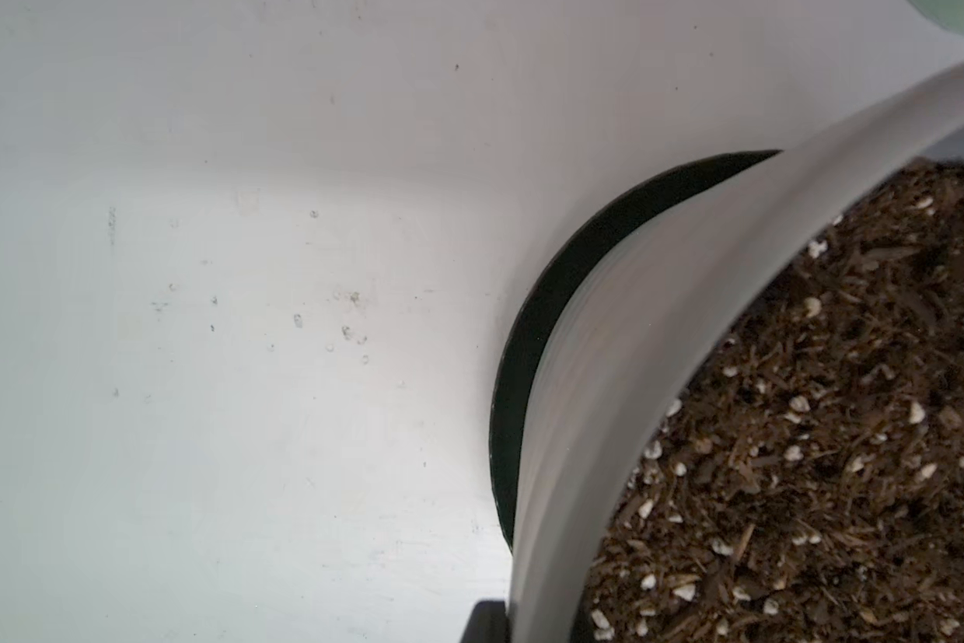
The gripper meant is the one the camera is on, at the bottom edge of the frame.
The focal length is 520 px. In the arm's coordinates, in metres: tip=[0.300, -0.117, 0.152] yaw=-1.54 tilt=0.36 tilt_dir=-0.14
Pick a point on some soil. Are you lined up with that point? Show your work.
Soil: at (916, 533)
Where the gripper would land: (533, 623)
Offset right in the picture ~ 0.102 m
Offset up in the picture ~ -0.004 m
Picture right, in the arm's axes = (cos(yaw), sin(yaw)) = (cos(-1.54), sin(-1.54)) = (0.031, -1.000)
Picture up, in the arm's axes = (-sin(yaw), cos(yaw)) = (1.000, 0.031)
Move = offset right * picture right + offset up * picture up = 0.102 * (0.031, -1.000) + (-0.004) * (1.000, 0.031) = (-0.001, -0.102) m
Goal = tip + move = (0.300, -0.117) + (-0.001, -0.102) = (0.299, -0.219) m
Distance to move = sqrt((-0.001)**2 + (-0.102)**2) = 0.102 m
Lined up (within 0.02 m)? 0.102 >= 0.02, so no
